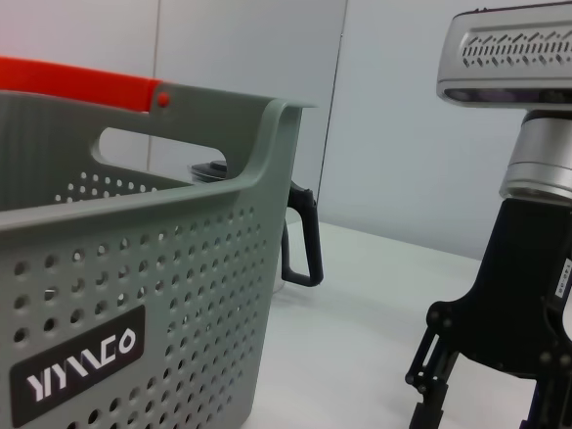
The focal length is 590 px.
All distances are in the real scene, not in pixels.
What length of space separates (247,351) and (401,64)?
2.190 ft

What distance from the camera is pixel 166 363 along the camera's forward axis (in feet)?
0.80

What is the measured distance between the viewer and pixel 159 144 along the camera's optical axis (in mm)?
620

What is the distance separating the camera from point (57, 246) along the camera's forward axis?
0.18 metres

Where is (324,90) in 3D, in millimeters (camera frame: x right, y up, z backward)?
(59, 191, -923)

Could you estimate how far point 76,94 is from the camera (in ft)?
1.39

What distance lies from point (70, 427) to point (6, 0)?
351mm

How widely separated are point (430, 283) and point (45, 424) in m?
0.56

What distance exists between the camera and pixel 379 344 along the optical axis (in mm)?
507

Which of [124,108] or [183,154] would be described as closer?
[124,108]

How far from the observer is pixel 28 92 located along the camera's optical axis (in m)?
0.43

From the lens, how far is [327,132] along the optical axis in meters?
0.95

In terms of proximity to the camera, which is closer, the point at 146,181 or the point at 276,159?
the point at 276,159

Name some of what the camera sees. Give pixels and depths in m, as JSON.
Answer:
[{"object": "bin wall", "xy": [123, 306], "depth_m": 0.212}]

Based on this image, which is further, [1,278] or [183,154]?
[183,154]

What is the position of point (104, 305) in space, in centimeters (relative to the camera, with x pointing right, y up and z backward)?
(-6.2, -3.1, -20.2)

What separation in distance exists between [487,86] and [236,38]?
44.1 centimetres

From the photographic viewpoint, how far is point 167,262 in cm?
23.0
